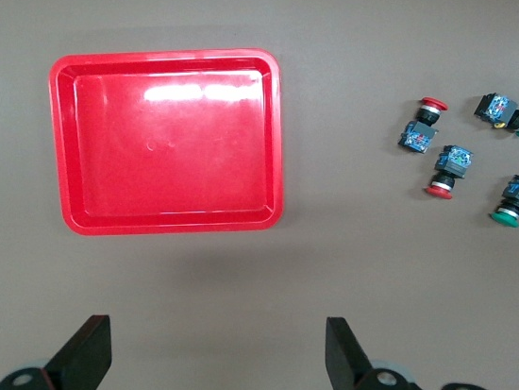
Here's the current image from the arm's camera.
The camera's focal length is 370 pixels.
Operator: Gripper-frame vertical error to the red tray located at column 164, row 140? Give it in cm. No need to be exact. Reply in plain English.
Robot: The gripper should go 10 centimetres up.
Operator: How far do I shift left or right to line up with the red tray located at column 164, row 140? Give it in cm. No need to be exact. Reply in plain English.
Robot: For the red tray: 11 centimetres left.
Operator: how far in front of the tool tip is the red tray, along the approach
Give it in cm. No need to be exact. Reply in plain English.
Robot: The red tray: 40 centimetres.
